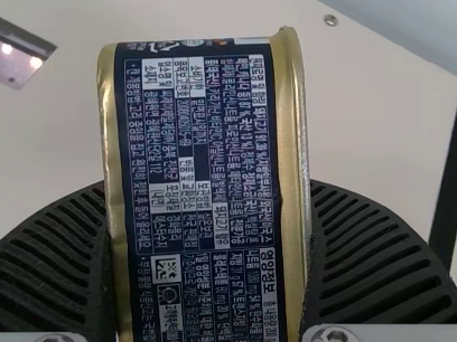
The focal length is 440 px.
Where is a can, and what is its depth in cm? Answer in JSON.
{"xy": [204, 125], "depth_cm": 9.6}
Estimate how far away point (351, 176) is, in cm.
37.8
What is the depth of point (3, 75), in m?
0.327
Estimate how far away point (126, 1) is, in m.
0.383
